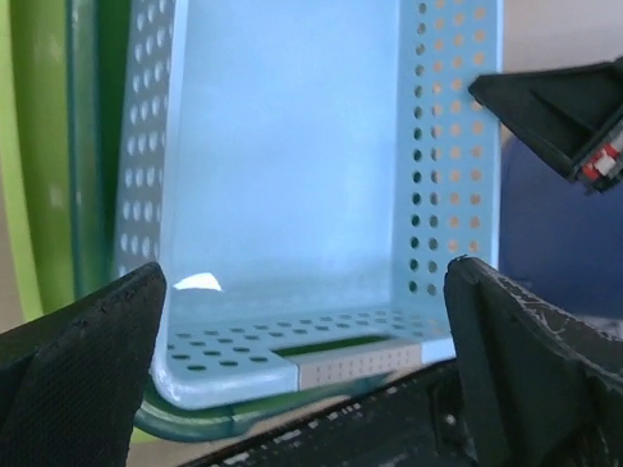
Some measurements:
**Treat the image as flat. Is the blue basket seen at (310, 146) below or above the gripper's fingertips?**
The blue basket seen at (310, 146) appears above the gripper's fingertips in the image.

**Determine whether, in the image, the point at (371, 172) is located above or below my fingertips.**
The point at (371, 172) appears above the fingertips in the image.

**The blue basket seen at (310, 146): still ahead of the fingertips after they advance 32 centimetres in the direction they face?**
no

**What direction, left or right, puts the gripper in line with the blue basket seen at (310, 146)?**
In the photo, the blue basket seen at (310, 146) is found to the left of the gripper.

